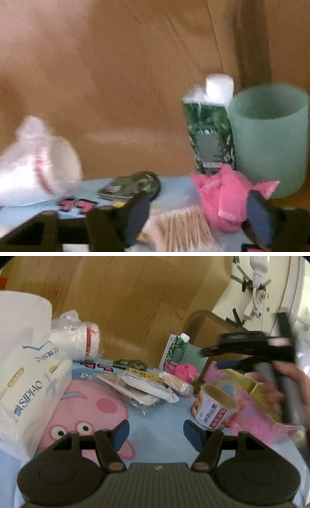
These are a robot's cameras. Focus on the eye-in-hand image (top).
Q: Between the green carton at <209, 132> and the crumpled pink soft cloth at <227, 197>, which is further from where the shot was taken? Use a full sentence.
A: Comparing the green carton at <209, 132> and the crumpled pink soft cloth at <227, 197>, the more distant object is the green carton.
Q: Find the distance between the teal cup at <270, 139> and the camera. Use a full sentence.
A: The camera is separated from the teal cup at <270, 139> by 22.3cm.
Q: Need to know the nearer one: the point at <188, 190> or the point at <27, 102>. Use a full sentence.
A: Checking the point at <188, 190> against the point at <27, 102>, the one with less depth is the point at <188, 190>.
